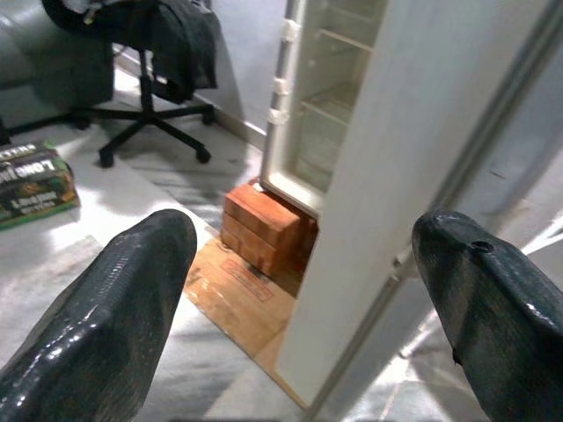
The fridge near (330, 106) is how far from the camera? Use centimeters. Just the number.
95.3
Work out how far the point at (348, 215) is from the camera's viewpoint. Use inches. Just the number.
12.9
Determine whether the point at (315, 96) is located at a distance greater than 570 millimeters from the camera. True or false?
true
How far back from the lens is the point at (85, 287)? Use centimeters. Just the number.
6.1
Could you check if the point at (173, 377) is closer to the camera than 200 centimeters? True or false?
true
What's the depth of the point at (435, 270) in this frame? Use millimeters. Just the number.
88
